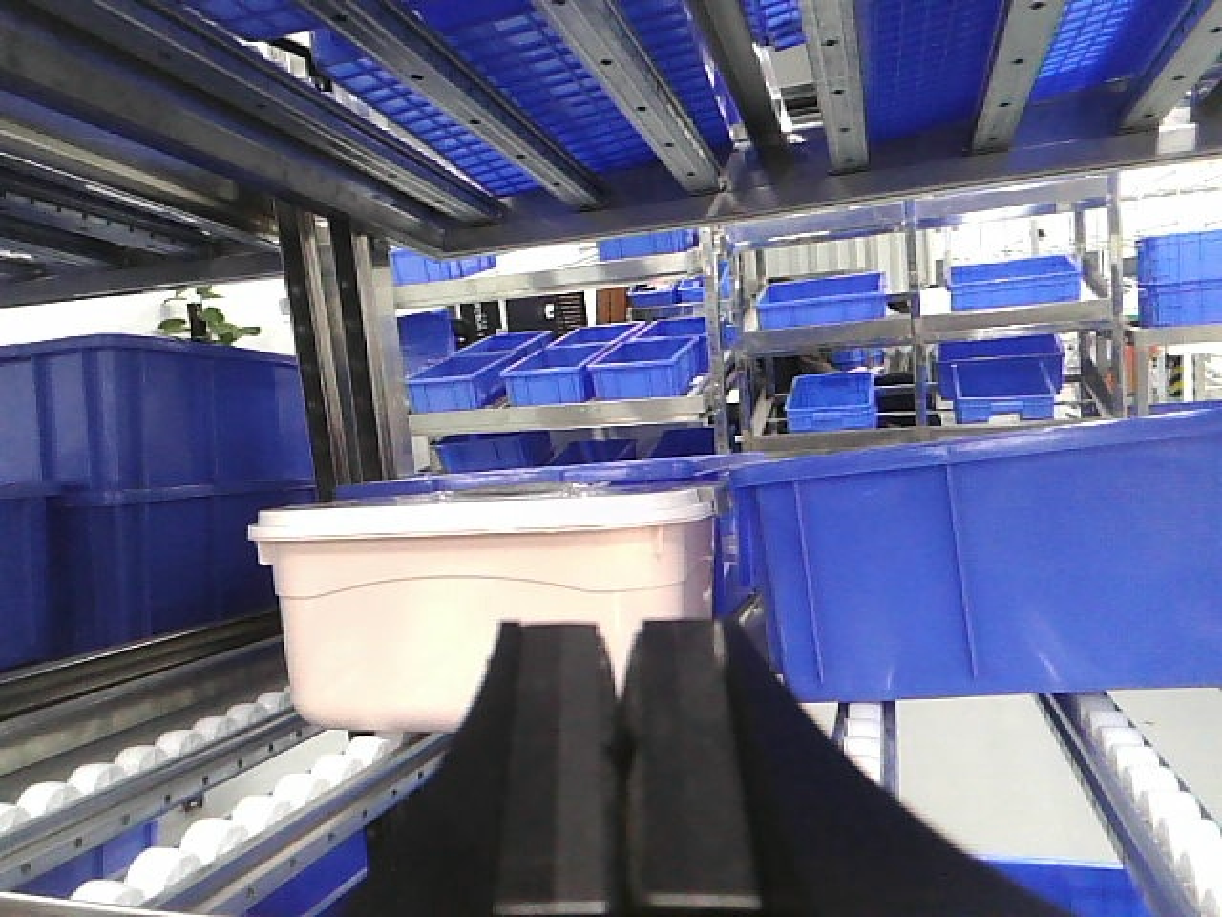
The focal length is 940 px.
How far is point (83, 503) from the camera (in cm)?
93.6
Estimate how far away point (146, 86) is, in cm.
70.0
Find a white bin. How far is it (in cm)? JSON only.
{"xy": [478, 595], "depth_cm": 59.3}
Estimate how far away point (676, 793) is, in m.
0.087
